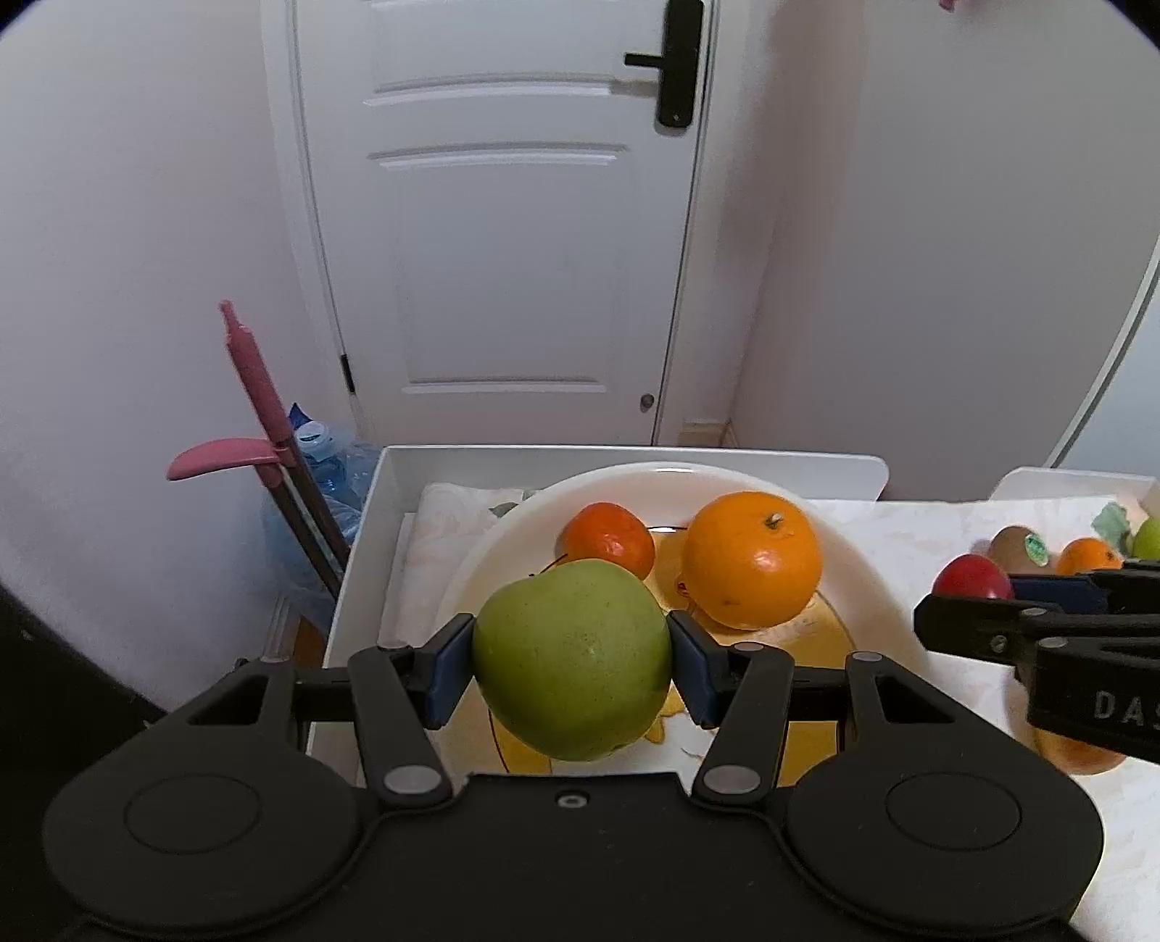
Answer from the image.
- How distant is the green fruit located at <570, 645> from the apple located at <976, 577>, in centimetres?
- ~13.0 centimetres
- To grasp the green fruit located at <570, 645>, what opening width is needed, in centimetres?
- Around 4.7 centimetres, I'd say.
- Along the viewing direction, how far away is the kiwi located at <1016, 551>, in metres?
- 0.227 metres.
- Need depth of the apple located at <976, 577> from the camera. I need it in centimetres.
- Approximately 13.6 centimetres.
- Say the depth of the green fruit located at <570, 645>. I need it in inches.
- 4.6 inches or so.
